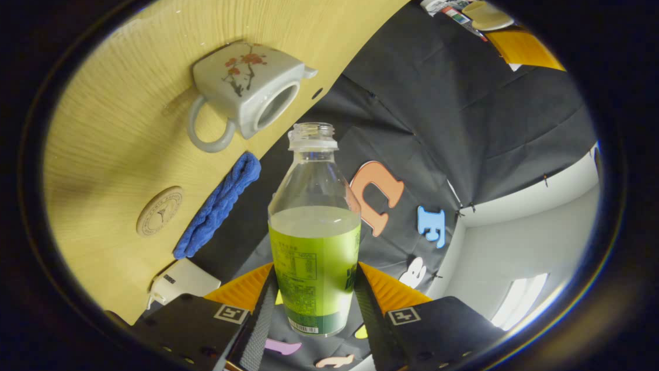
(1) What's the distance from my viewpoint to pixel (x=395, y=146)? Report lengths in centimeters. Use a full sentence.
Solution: Pixel (x=395, y=146) sits 102.1 centimeters from the camera.
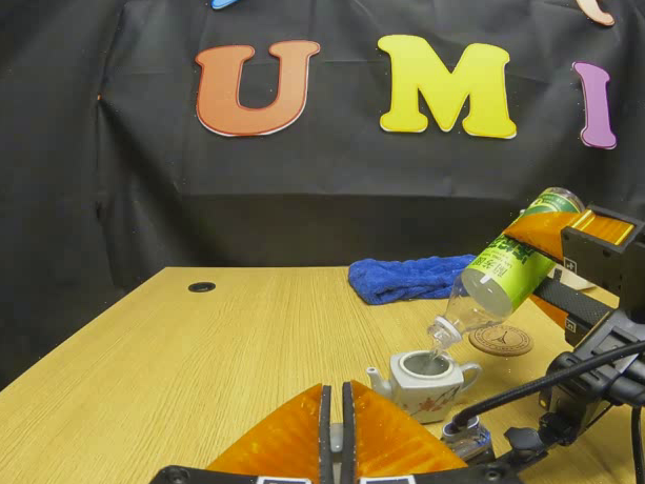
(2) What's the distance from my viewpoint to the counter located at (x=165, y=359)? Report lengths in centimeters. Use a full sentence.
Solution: The counter located at (x=165, y=359) sits 34.7 centimeters from the camera.
